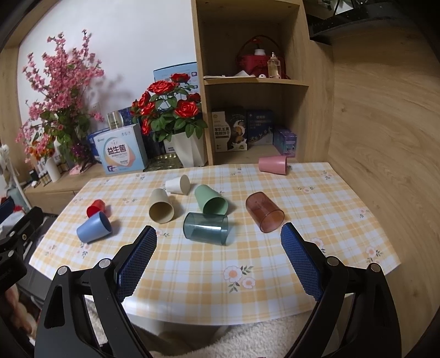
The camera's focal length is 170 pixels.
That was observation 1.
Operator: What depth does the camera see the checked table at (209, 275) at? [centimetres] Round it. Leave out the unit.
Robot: 31
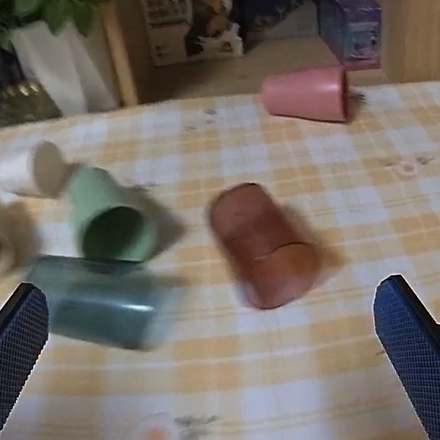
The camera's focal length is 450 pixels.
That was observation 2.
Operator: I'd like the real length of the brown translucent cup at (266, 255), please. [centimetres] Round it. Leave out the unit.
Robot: 11
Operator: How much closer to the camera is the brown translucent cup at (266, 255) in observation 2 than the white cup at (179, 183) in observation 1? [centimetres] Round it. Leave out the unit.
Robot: 21
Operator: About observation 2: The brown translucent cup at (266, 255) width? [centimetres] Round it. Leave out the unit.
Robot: 6
